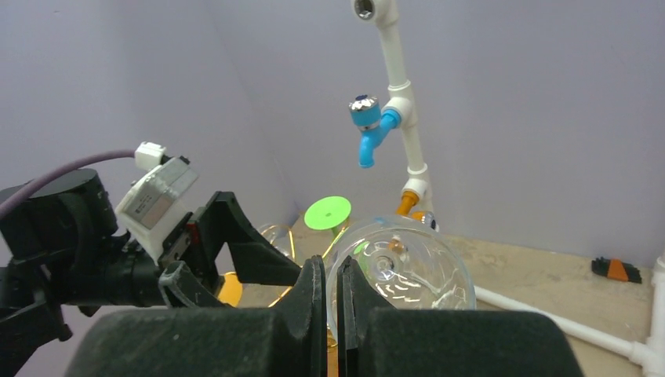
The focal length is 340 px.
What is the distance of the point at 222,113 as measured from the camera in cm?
83.7

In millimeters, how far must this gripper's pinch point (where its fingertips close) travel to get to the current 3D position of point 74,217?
221

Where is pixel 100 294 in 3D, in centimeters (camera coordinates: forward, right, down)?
(27.0, -19.1, 8.2)

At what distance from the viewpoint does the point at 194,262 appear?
0.943 feet

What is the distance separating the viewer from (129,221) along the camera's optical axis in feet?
0.77

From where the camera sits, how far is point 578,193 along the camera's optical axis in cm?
64.4

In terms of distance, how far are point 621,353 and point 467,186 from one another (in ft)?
1.26

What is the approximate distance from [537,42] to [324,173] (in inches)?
23.03

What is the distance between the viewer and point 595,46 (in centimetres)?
49.2

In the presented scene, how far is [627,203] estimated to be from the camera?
1.994ft

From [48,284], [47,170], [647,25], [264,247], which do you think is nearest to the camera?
[48,284]

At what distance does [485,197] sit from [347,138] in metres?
0.34

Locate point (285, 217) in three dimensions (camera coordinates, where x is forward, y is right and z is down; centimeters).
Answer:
(107.3, -16.6, 8.1)

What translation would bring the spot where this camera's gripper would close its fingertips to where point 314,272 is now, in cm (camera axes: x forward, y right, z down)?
(-1.4, -0.7, -0.5)

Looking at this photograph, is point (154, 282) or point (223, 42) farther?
point (223, 42)

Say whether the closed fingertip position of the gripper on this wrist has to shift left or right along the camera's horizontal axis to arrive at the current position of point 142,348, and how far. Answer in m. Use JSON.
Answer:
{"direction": "left", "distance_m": 0.016}

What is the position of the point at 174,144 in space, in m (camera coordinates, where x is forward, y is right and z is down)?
(0.739, -0.358, -0.103)

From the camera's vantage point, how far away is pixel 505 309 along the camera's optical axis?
66.4 cm

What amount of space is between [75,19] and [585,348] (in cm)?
78.1

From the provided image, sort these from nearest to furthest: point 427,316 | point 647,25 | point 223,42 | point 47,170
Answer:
1. point 427,316
2. point 647,25
3. point 47,170
4. point 223,42

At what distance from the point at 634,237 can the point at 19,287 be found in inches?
35.23

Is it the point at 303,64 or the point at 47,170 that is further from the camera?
the point at 303,64

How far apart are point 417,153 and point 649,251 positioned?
1.669 ft

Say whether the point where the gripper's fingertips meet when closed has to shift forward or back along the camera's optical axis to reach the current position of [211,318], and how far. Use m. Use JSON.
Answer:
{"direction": "back", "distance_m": 0.111}

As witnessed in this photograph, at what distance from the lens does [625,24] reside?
18.21 inches

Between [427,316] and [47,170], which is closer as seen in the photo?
[427,316]

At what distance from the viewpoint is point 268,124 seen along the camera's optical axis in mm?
935
